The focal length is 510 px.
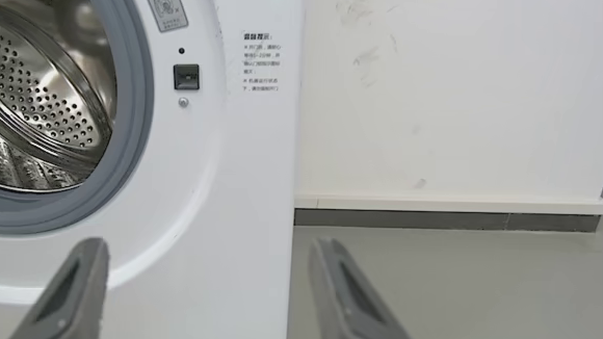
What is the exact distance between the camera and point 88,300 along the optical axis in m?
0.09

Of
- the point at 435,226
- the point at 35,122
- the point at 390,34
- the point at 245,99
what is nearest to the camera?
the point at 245,99

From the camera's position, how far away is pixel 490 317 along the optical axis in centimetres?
92.0

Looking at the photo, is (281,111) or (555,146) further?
(555,146)

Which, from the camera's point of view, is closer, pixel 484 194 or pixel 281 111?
pixel 281 111

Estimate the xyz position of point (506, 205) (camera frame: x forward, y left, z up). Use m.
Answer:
(1.156, -0.412, -0.079)

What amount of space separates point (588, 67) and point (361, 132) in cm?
41.0

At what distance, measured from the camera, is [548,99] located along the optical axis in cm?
107.9

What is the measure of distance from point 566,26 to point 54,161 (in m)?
0.91

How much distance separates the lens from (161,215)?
1.630 feet

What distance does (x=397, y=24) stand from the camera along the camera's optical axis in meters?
1.01

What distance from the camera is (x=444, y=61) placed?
3.408 feet

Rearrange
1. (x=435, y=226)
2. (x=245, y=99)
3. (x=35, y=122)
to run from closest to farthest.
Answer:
1. (x=245, y=99)
2. (x=35, y=122)
3. (x=435, y=226)

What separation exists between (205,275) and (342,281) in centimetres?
43.3

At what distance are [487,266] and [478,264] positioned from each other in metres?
0.01

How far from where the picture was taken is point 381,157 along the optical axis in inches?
43.72

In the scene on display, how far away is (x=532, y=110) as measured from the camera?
3.561 feet

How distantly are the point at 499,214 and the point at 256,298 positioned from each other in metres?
0.79

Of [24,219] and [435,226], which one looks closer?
[24,219]

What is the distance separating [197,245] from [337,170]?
65.3 cm

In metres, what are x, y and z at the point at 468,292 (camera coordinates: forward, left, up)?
(0.982, -0.294, -0.225)

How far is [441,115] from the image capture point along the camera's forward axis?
108.1 centimetres

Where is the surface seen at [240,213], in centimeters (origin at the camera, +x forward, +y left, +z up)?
(48.1, 5.8, -4.1)
